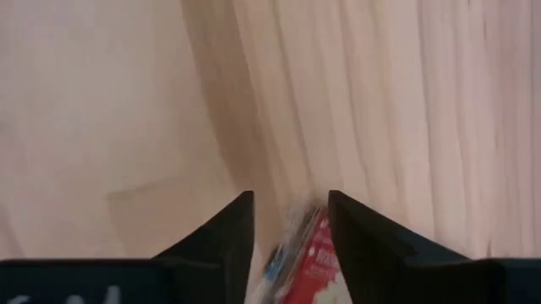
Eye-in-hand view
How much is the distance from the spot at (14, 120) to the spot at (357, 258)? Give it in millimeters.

166

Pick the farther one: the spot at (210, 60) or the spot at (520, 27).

spot at (520, 27)

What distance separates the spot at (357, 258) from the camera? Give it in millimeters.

79

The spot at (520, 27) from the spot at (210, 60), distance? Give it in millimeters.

228

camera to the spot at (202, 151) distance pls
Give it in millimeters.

158

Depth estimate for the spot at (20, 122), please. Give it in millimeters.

134

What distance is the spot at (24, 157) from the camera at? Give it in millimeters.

137

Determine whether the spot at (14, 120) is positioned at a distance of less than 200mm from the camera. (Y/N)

Y.

